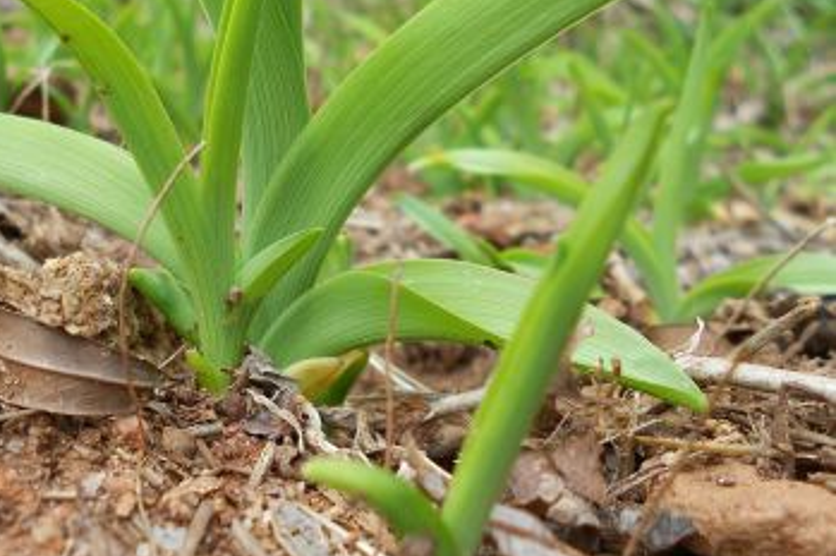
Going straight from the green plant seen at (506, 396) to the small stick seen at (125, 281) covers 106 mm.
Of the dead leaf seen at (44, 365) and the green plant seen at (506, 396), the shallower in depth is the green plant.
